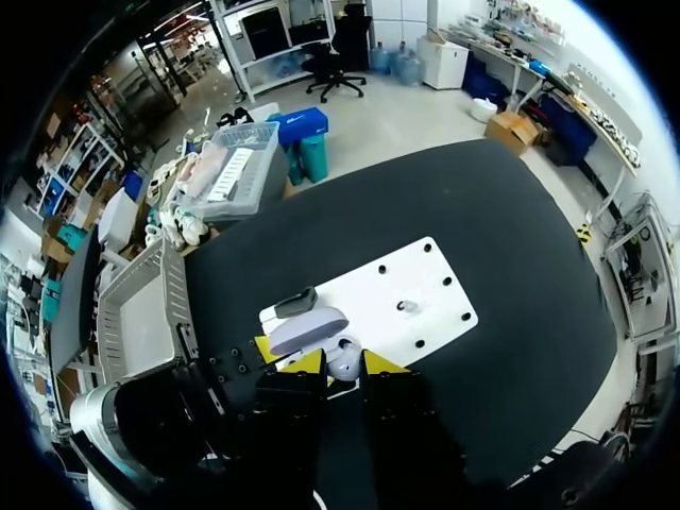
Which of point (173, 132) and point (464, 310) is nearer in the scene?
point (464, 310)

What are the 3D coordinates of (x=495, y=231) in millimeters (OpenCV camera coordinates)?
(276, -65, 339)

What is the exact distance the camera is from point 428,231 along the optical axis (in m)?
0.353

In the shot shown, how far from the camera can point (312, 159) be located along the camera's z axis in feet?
3.994

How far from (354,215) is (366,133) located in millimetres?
1542

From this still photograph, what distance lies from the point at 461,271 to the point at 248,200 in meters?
0.513

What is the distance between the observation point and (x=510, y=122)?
126.3cm

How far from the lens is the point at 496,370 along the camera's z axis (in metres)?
0.260

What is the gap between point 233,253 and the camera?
0.384 metres

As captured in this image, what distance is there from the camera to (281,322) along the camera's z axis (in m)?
0.318

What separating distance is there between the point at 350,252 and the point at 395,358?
0.579 ft

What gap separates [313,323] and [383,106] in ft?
7.403

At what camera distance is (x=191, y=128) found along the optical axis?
218.3 cm

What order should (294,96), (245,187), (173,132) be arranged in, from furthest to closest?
1. (173,132)
2. (294,96)
3. (245,187)

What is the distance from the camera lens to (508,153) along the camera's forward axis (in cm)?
41.1

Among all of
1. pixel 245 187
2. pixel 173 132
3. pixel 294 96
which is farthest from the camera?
pixel 173 132

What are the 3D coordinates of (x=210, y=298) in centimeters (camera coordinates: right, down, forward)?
(-24.6, 5.7, 35.7)

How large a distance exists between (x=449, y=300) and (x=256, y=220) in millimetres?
368

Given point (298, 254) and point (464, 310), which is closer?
point (464, 310)

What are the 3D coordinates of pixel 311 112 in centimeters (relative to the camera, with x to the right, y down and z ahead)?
(-19.3, -90.8, 107.8)

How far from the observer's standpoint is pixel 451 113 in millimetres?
1620

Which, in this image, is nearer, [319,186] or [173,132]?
[319,186]

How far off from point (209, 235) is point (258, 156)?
1.094 ft
